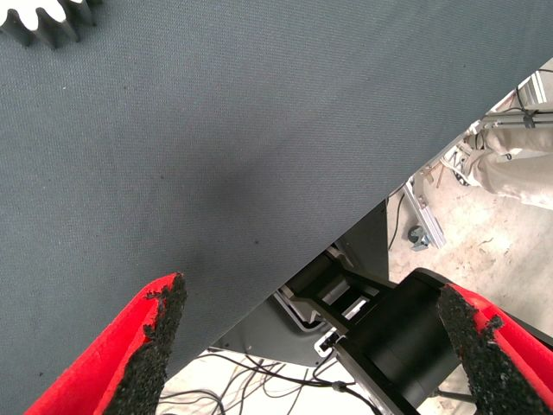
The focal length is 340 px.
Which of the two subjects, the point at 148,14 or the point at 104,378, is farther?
the point at 148,14

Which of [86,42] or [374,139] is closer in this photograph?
[86,42]

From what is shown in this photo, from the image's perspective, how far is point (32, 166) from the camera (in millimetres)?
127

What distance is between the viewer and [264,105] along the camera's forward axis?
6.13 inches

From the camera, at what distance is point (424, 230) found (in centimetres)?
133.5

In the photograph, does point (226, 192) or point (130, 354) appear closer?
point (130, 354)

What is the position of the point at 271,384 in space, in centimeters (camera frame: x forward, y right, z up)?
(130.9, -4.1, -67.9)

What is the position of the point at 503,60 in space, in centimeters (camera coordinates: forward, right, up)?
(20.4, 13.6, 9.3)

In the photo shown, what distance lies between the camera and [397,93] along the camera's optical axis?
18.1cm

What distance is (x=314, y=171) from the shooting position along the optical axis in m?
0.17

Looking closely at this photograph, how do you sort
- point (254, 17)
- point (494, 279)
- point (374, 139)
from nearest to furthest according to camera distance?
point (254, 17)
point (374, 139)
point (494, 279)

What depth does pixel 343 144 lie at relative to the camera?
17.5 centimetres

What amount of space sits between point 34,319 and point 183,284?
0.09 metres

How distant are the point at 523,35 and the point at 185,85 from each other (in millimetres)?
208

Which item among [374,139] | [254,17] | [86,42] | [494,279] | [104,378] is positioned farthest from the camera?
[494,279]

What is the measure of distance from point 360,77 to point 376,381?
0.36m

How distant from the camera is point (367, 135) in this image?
0.589 feet

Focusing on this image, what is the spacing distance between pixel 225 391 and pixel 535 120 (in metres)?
1.43

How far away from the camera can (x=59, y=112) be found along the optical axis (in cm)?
12.7

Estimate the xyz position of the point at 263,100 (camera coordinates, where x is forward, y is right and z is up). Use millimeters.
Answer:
(155, -8, 51)

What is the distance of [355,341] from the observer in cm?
45.1

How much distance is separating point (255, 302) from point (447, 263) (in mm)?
1593

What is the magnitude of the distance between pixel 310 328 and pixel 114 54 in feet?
2.91
